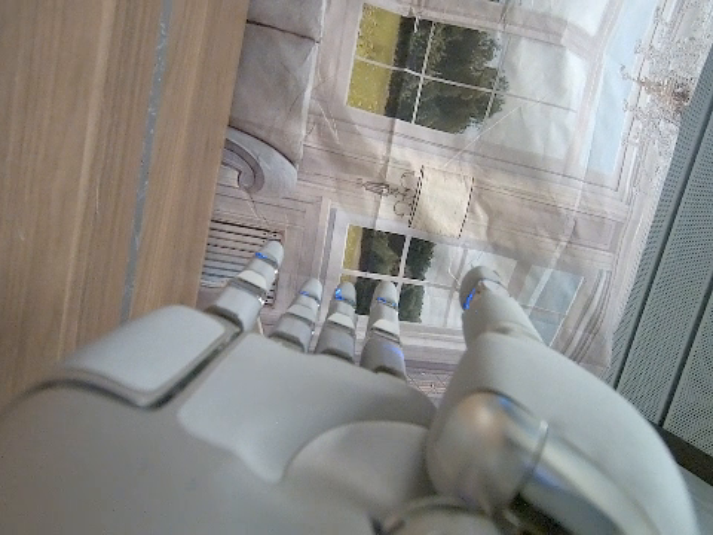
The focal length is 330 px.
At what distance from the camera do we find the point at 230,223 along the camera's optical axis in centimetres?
60.5

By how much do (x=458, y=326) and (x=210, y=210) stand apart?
1.785 feet

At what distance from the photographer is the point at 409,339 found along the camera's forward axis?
708mm

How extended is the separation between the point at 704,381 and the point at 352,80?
1469mm

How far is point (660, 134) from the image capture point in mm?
678

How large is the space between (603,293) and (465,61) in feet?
1.70

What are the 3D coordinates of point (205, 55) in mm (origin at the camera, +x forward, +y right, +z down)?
(413, -184, -239)

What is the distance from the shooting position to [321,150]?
61.3 cm

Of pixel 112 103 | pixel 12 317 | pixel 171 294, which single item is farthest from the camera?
pixel 171 294

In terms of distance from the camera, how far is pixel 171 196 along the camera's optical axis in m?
0.39

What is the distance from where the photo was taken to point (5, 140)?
174 millimetres

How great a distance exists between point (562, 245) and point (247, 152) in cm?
63.0

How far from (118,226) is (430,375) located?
62.5cm

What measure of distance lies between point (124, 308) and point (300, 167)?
37.4 cm

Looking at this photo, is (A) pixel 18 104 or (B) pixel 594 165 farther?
(B) pixel 594 165

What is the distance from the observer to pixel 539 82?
587mm

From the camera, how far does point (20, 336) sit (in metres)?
0.21

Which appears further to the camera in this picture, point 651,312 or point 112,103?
point 651,312

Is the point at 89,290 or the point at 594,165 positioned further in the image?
the point at 594,165

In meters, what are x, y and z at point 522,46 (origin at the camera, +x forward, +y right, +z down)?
(0.574, 0.282, -0.346)

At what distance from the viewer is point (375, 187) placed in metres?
0.64

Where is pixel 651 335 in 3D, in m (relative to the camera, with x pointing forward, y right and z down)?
(1.310, 1.177, 0.251)

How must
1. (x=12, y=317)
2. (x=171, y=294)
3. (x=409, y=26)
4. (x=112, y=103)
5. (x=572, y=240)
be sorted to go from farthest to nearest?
(x=572, y=240)
(x=409, y=26)
(x=171, y=294)
(x=112, y=103)
(x=12, y=317)
